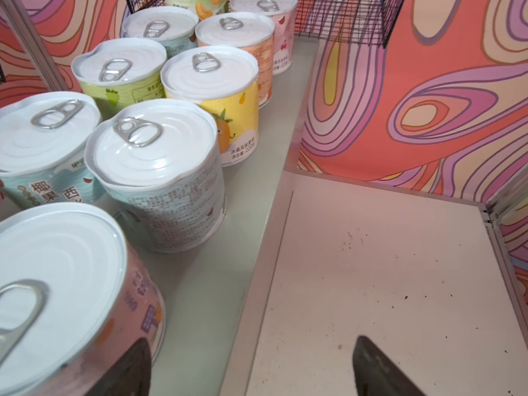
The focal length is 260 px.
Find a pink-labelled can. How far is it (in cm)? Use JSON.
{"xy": [38, 303], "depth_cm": 9.5}
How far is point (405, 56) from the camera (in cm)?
49.2
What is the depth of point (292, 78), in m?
0.309
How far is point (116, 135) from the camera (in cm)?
15.7
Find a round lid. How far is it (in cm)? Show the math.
Pixel: (213, 71)
Edges: (161, 81), (257, 64)
Size in pixels = √((257 − 161)² + (81 − 64)²) = 97 px
True size ≈ 7.4 cm
Depth = focal length × true size / size in pixels = 260 × 7.4 / 97 = 19.8 cm
